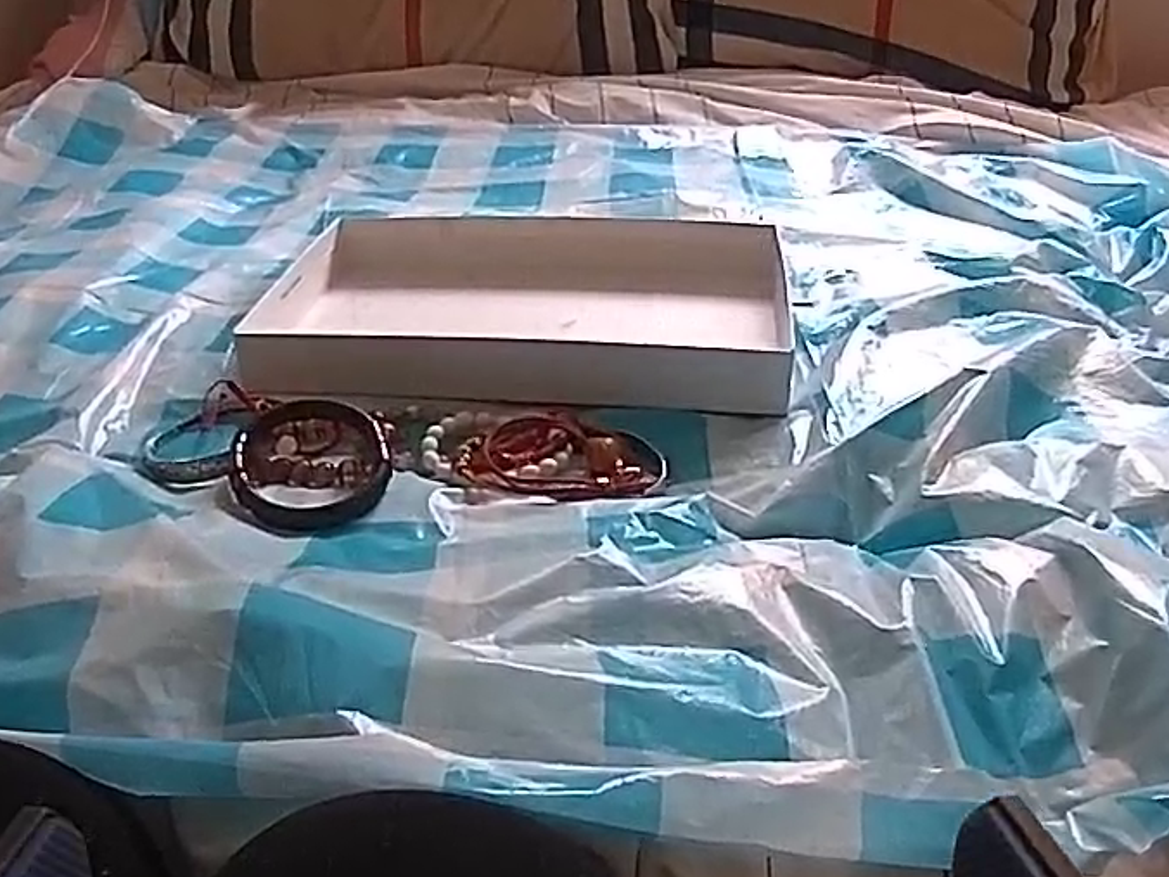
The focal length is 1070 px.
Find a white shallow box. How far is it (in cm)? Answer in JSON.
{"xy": [472, 281], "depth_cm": 66.2}
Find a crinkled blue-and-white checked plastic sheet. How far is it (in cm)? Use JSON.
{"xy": [1143, 507], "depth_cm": 42.1}
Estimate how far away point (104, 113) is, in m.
0.996
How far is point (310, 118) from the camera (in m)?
1.095
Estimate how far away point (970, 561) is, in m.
0.379
